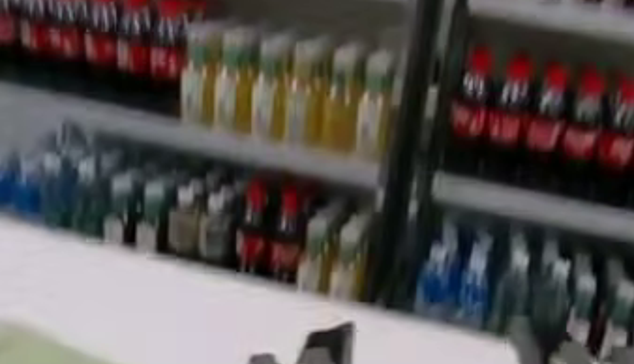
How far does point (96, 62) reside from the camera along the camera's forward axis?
1.358 meters

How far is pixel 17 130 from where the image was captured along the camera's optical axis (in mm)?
1703

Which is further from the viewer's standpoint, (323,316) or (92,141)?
(92,141)

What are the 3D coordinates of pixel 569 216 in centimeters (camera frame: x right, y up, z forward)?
(46.7, -6.4, 109.5)

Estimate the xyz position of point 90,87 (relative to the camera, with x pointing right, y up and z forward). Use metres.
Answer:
(-0.457, 0.194, 1.390)

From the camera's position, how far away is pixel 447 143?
3.838 feet

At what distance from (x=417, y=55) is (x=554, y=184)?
36.8 cm

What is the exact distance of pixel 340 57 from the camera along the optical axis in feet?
4.055

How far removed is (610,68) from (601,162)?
1.151ft

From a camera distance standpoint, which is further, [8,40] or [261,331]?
[8,40]

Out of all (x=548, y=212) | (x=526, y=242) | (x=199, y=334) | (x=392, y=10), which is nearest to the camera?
(x=199, y=334)

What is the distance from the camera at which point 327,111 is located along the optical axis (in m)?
1.246

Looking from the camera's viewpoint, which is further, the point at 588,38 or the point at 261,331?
the point at 588,38

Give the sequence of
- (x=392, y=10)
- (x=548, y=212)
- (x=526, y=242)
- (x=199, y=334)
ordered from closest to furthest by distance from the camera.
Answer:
(x=199, y=334), (x=548, y=212), (x=526, y=242), (x=392, y=10)

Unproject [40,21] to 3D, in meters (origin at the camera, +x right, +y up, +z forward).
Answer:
(-0.548, 0.322, 1.378)

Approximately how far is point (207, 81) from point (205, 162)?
33.8 centimetres

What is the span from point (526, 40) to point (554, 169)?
36.4 cm

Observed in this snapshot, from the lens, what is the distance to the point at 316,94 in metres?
1.246

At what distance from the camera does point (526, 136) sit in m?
1.142

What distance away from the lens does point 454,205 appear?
1363mm

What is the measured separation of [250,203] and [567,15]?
72.2 centimetres

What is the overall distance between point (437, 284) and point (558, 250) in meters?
0.288

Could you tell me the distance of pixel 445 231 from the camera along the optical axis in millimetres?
1328
